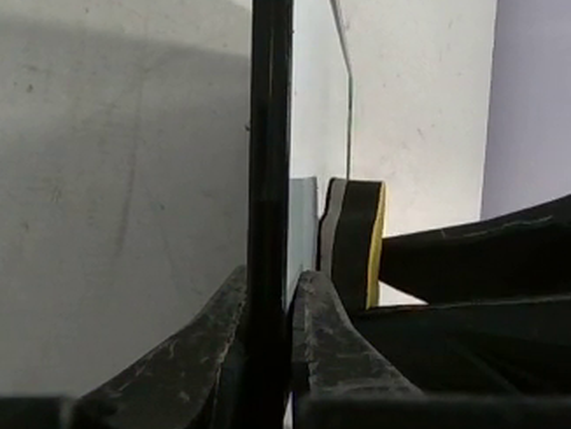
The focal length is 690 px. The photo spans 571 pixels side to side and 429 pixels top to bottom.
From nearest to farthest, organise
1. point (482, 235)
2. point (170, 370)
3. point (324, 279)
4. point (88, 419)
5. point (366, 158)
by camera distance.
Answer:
point (88, 419) → point (170, 370) → point (324, 279) → point (482, 235) → point (366, 158)

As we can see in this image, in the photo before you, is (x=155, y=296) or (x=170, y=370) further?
(x=155, y=296)

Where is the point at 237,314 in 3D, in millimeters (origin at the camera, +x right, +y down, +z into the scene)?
(-8, 16, 113)

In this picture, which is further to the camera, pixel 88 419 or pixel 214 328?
pixel 214 328

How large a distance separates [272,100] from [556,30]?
84.9 cm

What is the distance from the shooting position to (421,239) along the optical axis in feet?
0.753

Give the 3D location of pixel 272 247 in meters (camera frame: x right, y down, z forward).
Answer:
(-0.002, 0.005, 0.103)

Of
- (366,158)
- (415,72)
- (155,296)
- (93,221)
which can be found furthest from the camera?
(415,72)

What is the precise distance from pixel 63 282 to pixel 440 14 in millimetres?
503

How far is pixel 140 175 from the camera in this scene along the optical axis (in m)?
0.336

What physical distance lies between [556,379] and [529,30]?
765 mm

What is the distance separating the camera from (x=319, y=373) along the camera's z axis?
0.088 meters

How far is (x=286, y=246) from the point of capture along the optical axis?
0.345ft

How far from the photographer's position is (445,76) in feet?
2.294

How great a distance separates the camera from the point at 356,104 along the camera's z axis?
1.729 ft

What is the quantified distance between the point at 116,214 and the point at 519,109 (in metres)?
0.674

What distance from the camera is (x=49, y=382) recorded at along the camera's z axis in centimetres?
29.9

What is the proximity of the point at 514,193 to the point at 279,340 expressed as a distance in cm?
81.6

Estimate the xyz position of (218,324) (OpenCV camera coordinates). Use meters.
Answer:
(-0.010, 0.017, 0.108)

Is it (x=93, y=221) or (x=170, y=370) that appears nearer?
(x=170, y=370)

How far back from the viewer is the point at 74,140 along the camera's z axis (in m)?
0.300

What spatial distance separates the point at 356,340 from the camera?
0.101m

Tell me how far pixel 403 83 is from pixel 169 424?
0.566 meters
